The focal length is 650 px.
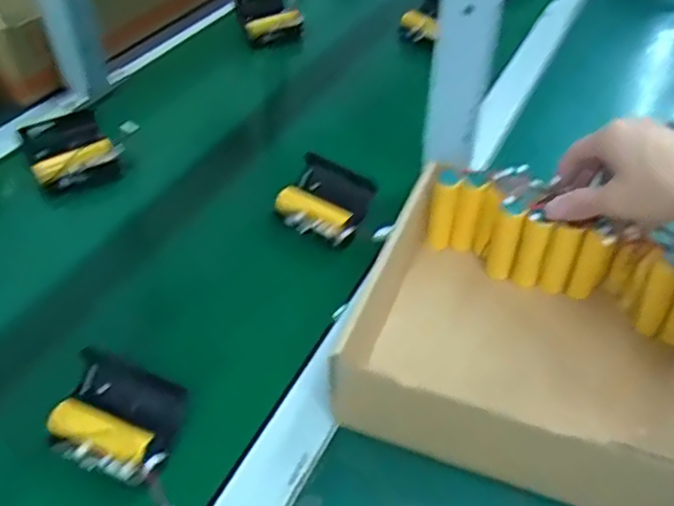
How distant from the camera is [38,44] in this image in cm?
71.1

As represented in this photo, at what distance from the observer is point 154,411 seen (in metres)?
0.421

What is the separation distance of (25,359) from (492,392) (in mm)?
465

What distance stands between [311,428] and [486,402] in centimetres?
15.4

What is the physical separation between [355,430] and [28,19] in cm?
56.1

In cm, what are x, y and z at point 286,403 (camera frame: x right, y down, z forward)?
(-3.5, 10.4, 44.9)

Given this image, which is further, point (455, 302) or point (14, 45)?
point (14, 45)

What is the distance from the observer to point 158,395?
0.427m

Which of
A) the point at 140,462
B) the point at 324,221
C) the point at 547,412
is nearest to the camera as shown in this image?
the point at 140,462

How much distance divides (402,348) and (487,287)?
0.085 metres

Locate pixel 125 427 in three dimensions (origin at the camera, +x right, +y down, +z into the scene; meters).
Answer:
(-0.135, 0.111, 0.413)

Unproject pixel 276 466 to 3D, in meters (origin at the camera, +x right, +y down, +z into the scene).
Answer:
(-0.040, 0.140, 0.424)

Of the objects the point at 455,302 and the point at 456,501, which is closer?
the point at 456,501

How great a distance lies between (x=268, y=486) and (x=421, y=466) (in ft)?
0.331

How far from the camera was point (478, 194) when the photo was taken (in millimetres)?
532

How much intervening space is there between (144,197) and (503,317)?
1.682 feet

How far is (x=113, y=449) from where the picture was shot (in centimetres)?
40.6

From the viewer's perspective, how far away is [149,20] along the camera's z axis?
1.038m

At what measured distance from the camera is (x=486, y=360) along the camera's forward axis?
513 millimetres

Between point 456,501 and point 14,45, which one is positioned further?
point 14,45

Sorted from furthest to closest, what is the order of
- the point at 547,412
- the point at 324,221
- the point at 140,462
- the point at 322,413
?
the point at 324,221, the point at 547,412, the point at 322,413, the point at 140,462

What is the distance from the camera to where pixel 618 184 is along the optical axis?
0.428 meters

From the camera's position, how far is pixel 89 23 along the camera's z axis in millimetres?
728
